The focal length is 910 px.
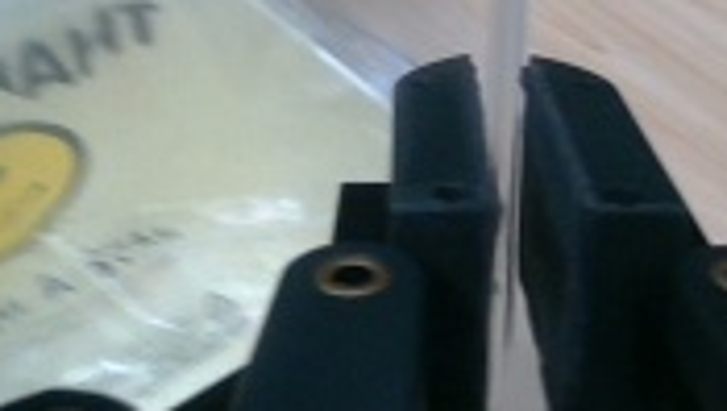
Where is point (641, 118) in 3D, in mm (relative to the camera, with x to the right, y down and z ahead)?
(114, -36, 362)

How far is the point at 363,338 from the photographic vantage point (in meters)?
0.066

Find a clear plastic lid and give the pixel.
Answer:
(155, 222)

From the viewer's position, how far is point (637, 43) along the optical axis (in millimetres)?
381

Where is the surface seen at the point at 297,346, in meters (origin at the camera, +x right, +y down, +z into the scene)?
(-0.005, 0.010, 0.065)

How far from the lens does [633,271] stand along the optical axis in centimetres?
7.8

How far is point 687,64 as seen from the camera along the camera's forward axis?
0.373 meters

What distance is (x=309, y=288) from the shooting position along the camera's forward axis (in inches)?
2.81

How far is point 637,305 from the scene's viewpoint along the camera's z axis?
79 mm

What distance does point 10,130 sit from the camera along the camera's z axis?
0.259m

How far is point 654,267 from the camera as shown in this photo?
0.077 m
